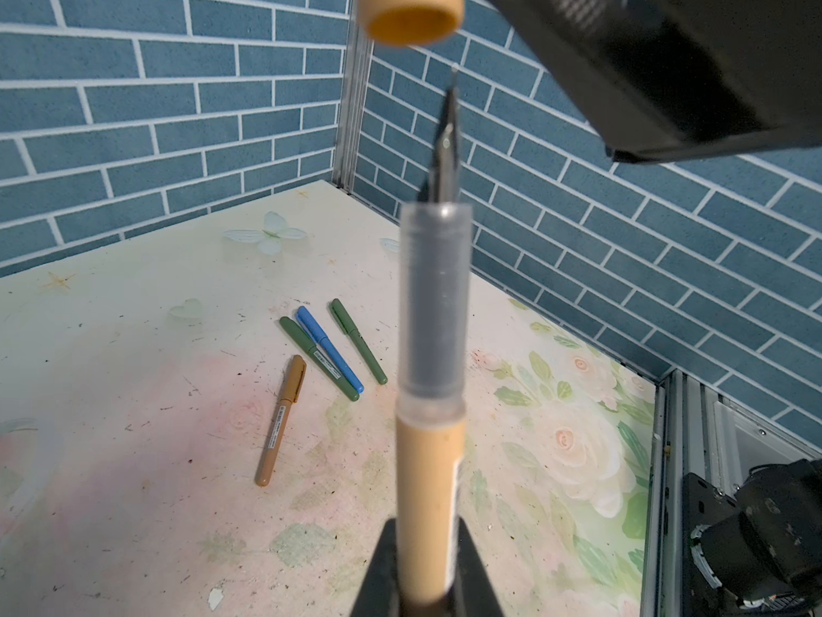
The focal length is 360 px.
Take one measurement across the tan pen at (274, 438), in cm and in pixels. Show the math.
Physical size ≈ 13.1 cm
Edges: (260, 485), (301, 356)
Size in pixels = sqrt((301 - 260)^2 + (485 - 356)^2) = 135 px
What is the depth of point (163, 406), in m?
0.346
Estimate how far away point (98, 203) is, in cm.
43.7
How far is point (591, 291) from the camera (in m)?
0.642
